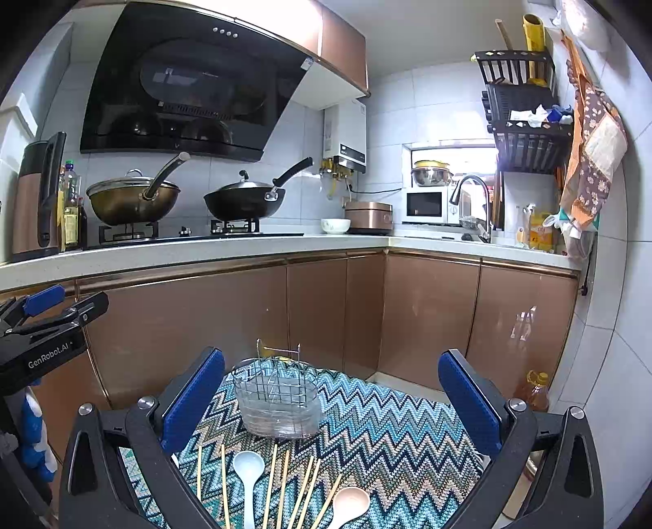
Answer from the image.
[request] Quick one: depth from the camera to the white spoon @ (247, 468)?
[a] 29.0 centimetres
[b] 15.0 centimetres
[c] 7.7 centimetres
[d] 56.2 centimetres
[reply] [a]
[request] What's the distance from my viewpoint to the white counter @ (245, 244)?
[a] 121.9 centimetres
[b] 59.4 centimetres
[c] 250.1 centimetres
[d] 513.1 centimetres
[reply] [b]
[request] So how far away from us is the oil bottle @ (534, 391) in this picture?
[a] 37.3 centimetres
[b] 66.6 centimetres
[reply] [b]
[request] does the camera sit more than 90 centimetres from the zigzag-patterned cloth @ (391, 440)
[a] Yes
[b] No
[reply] [b]
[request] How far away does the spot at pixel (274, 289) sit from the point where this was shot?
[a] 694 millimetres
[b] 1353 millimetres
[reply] [a]
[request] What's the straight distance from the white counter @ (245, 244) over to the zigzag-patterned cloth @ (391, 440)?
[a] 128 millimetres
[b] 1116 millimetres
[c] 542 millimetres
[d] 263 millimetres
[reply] [c]
